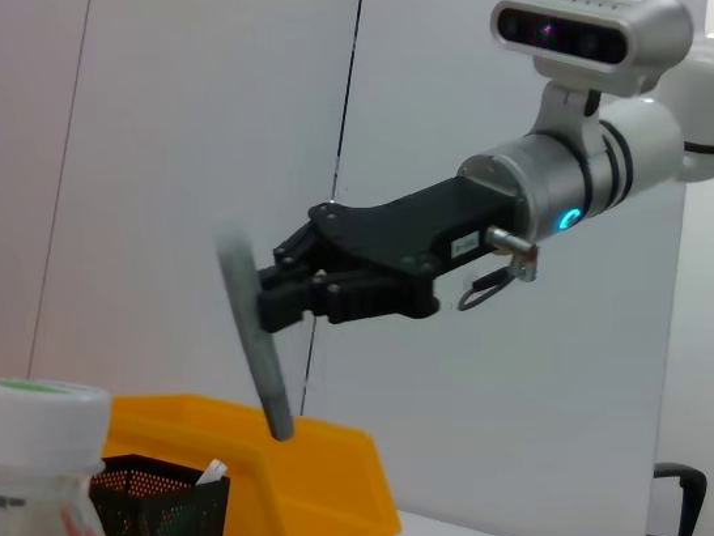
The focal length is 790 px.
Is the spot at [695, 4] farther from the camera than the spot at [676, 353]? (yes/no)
no
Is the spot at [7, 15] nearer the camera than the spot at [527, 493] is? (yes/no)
yes
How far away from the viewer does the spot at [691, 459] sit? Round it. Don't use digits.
eighty-eight inches
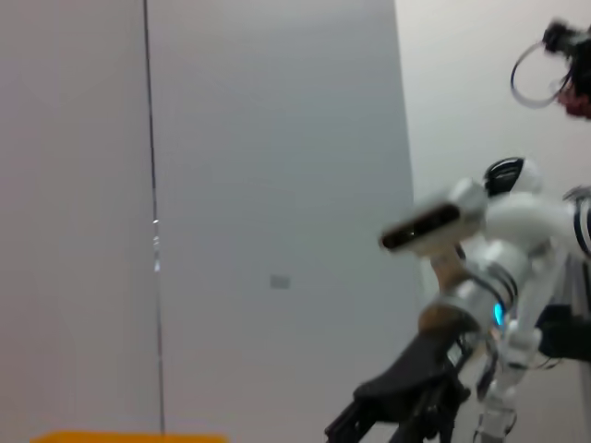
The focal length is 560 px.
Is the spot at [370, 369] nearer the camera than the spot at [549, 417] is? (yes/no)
yes
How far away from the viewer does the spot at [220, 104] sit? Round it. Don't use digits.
thirty-four inches
